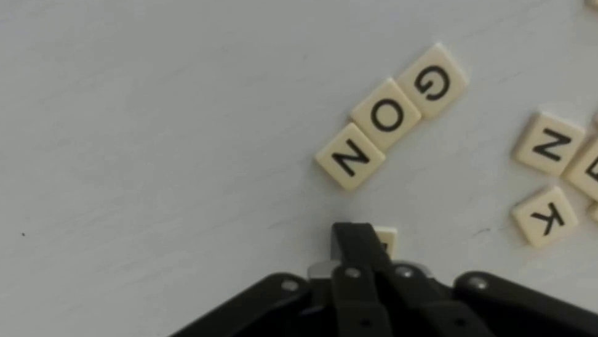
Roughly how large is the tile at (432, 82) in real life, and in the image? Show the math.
Real size ≈ 1.9 cm
Edges: (411, 100), (456, 63)
Apparent size = √((456 - 411)² + (100 - 63)²) = 58 px
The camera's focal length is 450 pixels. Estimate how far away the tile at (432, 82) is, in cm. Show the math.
Distance from the camera = focal length × real size / apparent size = 450 × 1.9 / 58 = 14.7 cm
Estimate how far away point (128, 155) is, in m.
0.16
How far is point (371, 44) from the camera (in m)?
0.15
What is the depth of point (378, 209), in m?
0.17
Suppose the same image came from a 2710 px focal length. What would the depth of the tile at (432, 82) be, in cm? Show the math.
Distance from the camera = focal length × real size / apparent size = 2710 × 1.9 / 58 = 88.8 cm
